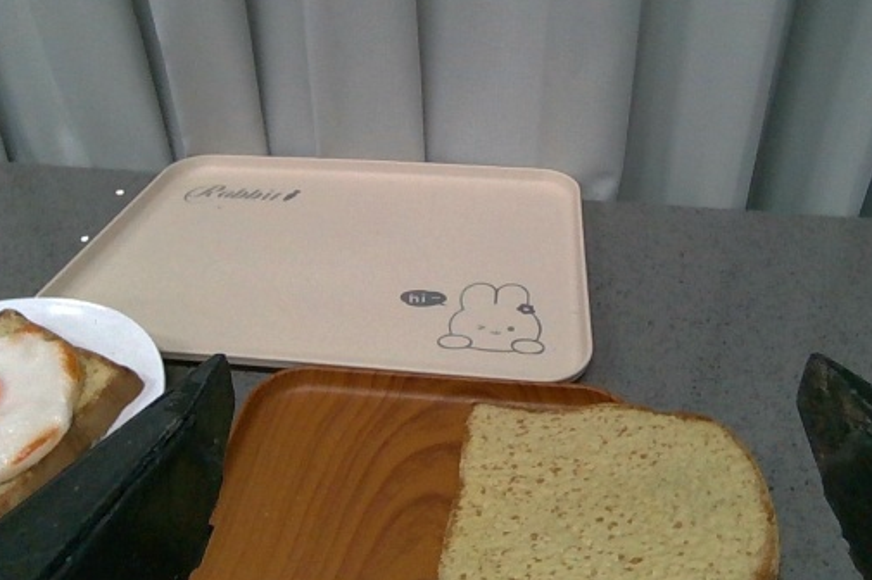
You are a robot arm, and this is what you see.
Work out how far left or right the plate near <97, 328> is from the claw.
Left by 221 mm.

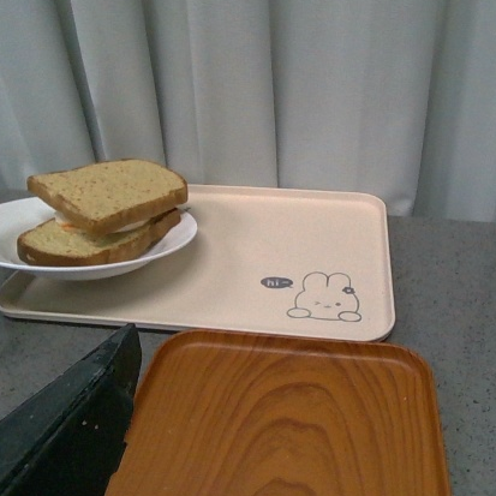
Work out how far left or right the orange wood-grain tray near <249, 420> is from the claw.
Left by 38 mm.

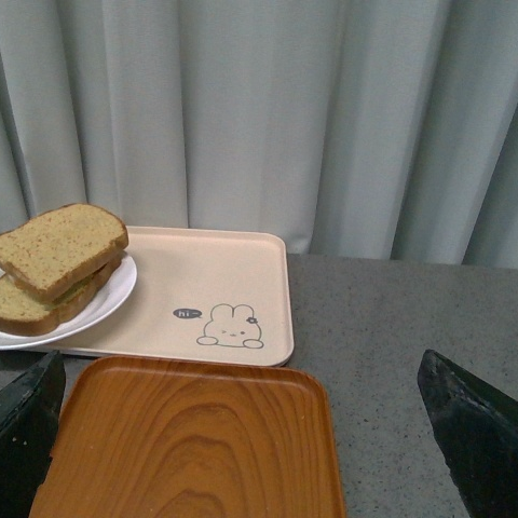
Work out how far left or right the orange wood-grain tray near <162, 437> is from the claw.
Left by 38 mm.

